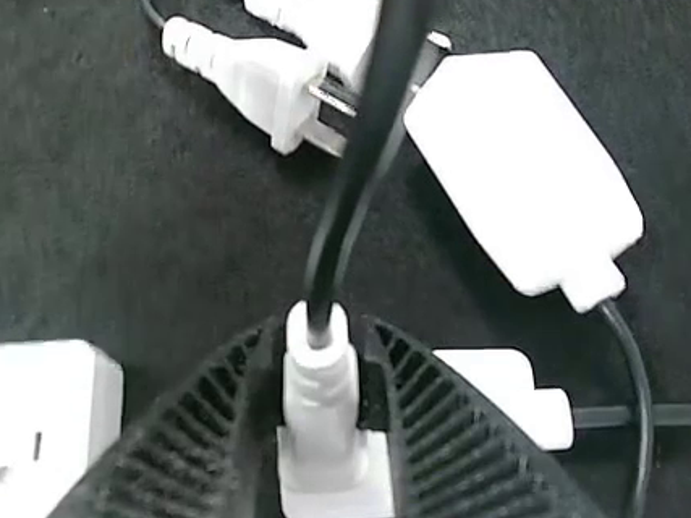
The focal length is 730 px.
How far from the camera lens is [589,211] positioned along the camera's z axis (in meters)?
0.15

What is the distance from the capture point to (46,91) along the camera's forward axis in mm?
182

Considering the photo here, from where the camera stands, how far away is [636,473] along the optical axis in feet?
0.48

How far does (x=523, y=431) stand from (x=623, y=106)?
0.10 m

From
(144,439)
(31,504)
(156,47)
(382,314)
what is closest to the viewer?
(144,439)

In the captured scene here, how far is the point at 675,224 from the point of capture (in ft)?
0.54

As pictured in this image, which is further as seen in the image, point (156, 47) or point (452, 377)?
point (156, 47)

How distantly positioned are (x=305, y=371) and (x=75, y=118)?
99mm

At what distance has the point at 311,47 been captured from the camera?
0.564 feet

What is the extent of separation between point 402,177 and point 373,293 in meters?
0.03

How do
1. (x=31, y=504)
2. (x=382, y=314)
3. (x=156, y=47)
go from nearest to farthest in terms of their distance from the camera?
(x=31, y=504), (x=382, y=314), (x=156, y=47)

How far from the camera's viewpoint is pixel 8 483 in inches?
5.34

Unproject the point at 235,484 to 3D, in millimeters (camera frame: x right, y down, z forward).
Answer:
(-14, 29, 94)

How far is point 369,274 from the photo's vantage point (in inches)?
6.48

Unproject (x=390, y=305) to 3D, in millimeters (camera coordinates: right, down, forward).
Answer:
(10, 10, 162)

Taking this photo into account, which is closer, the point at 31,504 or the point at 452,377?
the point at 452,377

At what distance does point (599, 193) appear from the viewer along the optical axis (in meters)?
0.15

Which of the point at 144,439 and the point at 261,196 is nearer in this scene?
the point at 144,439

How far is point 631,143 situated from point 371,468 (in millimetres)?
98

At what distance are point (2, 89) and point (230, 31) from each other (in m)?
0.06

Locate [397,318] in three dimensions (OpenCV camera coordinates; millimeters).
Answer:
(11, 13, 162)

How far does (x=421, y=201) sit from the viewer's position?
16.9 centimetres
